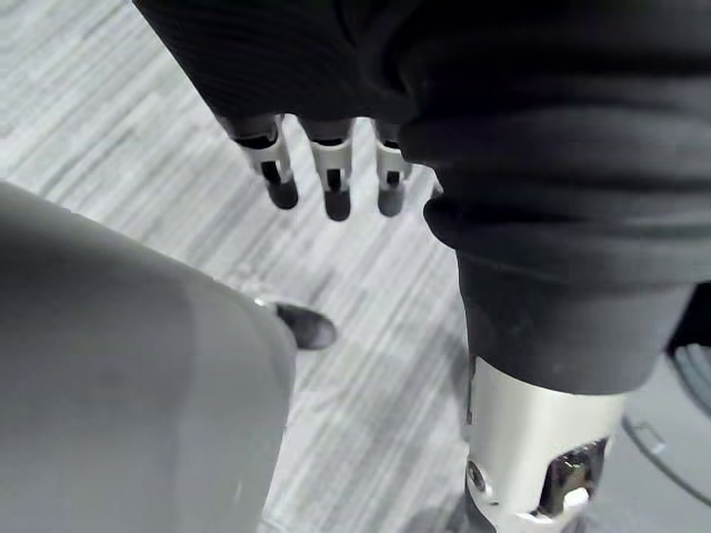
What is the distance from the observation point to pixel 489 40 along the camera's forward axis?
4.5cm

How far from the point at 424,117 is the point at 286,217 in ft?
1.884

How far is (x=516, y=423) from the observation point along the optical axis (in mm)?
66

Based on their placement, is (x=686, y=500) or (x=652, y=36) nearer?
(x=652, y=36)

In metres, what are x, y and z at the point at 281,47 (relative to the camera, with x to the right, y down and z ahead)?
(-0.017, -0.048, 0.070)

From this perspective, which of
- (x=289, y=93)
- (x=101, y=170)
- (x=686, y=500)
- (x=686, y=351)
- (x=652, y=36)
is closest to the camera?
(x=652, y=36)

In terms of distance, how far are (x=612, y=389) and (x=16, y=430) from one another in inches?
5.89

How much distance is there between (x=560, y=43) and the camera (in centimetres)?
4.1

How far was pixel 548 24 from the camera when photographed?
40mm

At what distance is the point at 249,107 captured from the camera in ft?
0.320

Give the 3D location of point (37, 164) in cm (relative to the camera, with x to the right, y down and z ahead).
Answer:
(-52.2, -18.1, 52.8)

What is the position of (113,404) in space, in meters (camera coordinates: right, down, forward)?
(-0.093, 0.047, 0.125)

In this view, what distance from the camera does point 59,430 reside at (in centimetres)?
10.6

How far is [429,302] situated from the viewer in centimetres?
64.1

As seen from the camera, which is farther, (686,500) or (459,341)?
(459,341)

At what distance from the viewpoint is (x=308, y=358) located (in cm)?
57.5

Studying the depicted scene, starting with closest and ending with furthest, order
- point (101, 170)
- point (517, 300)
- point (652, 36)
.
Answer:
point (652, 36)
point (517, 300)
point (101, 170)

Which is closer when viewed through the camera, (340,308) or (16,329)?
(16,329)

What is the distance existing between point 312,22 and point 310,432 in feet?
1.922

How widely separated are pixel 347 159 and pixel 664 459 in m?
0.418

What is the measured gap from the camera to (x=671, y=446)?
0.328 metres
